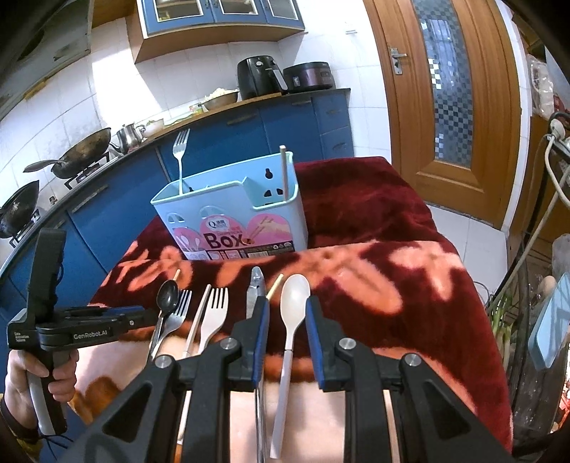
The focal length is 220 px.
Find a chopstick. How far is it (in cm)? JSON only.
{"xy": [284, 171], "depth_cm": 18.9}
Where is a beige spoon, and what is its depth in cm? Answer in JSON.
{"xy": [294, 303], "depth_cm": 19.6}
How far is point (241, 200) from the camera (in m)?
0.224
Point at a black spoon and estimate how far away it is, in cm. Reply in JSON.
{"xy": [167, 296], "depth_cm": 22.7}
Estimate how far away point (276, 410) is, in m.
0.126
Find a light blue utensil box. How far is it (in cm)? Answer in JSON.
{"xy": [235, 214], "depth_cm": 23.6}
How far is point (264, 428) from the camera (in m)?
0.116
